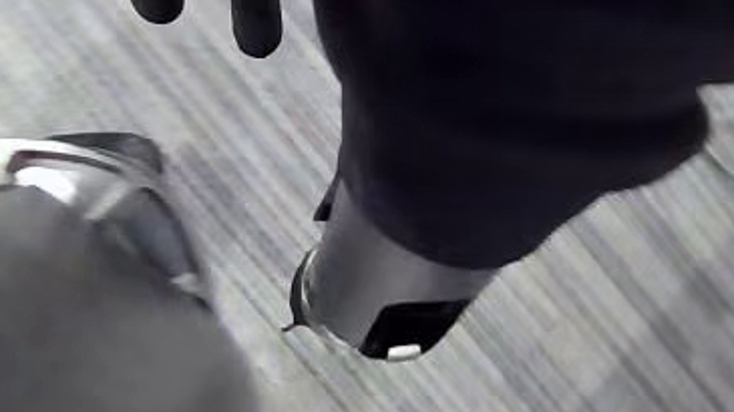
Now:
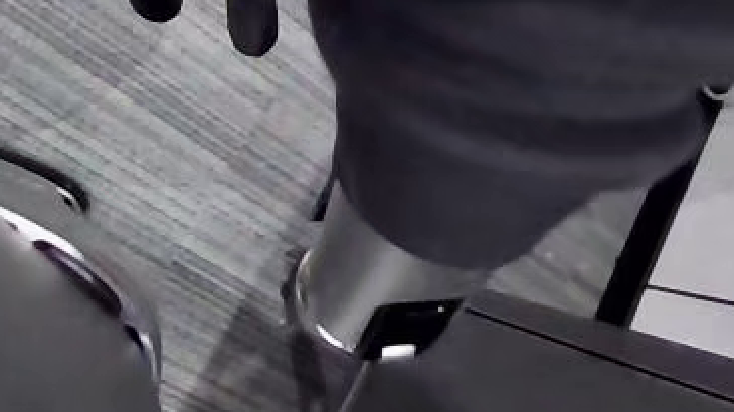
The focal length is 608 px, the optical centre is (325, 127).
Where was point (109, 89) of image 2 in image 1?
hidden
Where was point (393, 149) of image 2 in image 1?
on the gripper
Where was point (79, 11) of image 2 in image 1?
hidden
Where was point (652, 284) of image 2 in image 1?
out of view
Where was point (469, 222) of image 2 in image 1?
on the gripper
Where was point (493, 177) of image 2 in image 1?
on the gripper
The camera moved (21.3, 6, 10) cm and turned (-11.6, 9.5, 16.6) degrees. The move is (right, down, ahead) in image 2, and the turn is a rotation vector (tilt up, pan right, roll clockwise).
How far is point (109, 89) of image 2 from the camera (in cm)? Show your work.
Match in image 1: hidden, so can't triangulate
Depth: about 56.2 cm
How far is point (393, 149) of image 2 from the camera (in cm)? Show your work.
Match in image 1: it moves with the camera, so can't triangulate
Depth: about 9.5 cm
